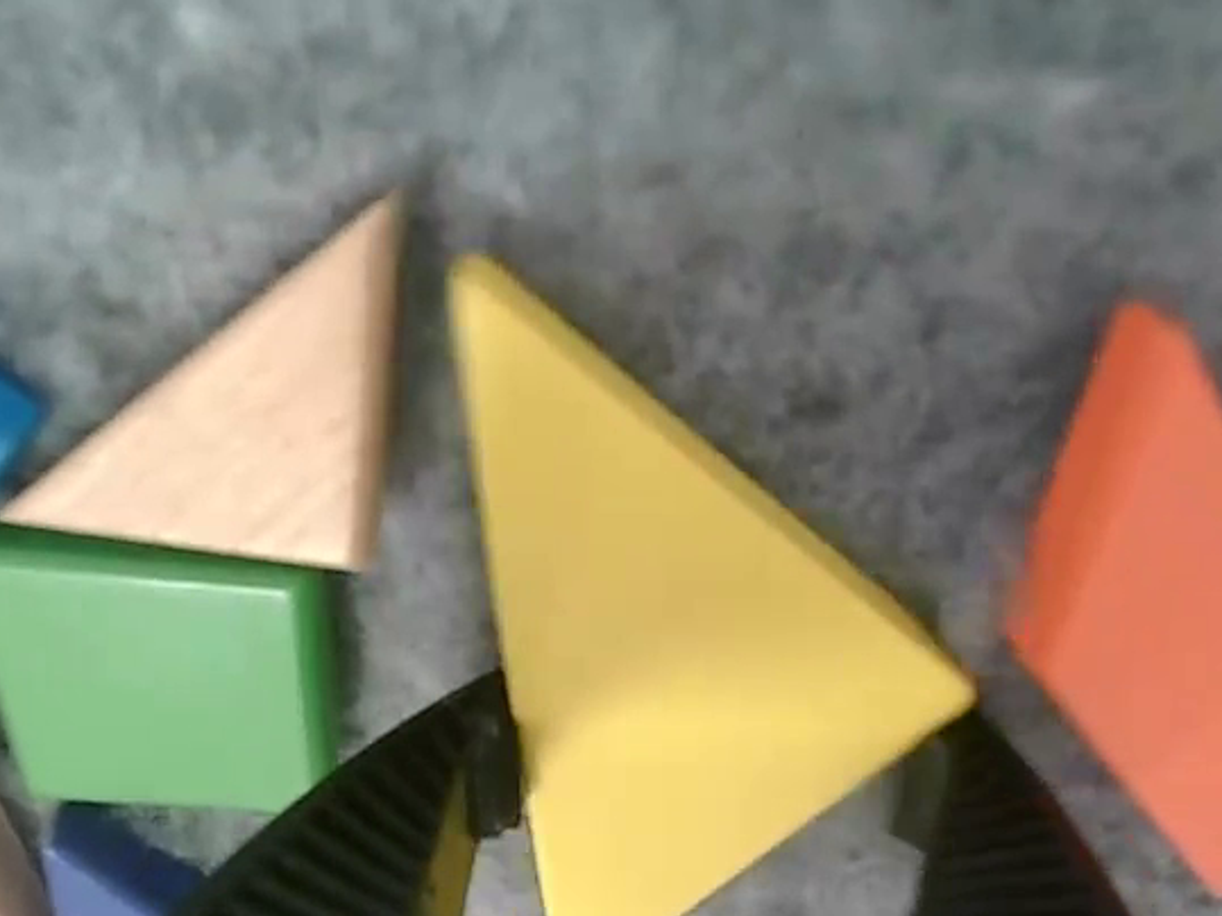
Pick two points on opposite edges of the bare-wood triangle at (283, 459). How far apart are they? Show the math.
Real span ≈ 2.4 cm
Edges: (193, 351), (366, 559)
Span in pixels = √((366 - 193)² + (559 - 351)²) = 271 px
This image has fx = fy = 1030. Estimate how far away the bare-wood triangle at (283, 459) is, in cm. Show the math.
Distance from the camera = focal length · real span / span in pixels = 1030 · 2.4 / 271 = 9.1 cm
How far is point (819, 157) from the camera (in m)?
0.082
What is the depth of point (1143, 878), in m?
0.125
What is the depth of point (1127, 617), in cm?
9.5
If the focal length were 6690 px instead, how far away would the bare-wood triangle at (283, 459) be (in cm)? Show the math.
Distance from the camera = focal length · real span / span in pixels = 6690 · 2.4 / 271 = 59.2 cm
